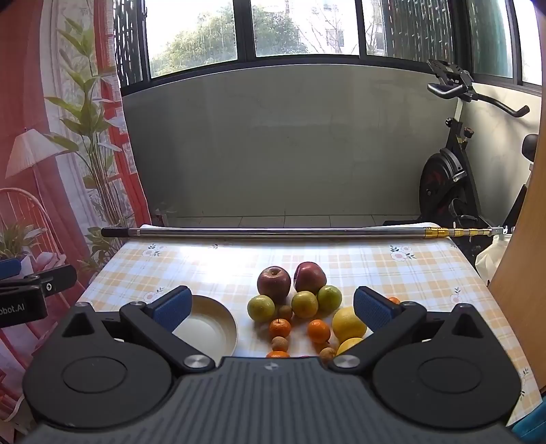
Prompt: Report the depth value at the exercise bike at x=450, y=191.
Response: 40 inches.

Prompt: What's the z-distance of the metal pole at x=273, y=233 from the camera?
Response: 25 inches.

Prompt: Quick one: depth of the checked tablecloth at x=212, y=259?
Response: 23 inches.

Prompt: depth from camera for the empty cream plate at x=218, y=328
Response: 16 inches.

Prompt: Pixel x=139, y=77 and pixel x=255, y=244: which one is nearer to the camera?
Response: Pixel x=255, y=244.

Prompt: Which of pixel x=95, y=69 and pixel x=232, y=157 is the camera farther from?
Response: Pixel x=232, y=157.

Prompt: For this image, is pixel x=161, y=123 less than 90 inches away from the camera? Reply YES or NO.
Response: YES.

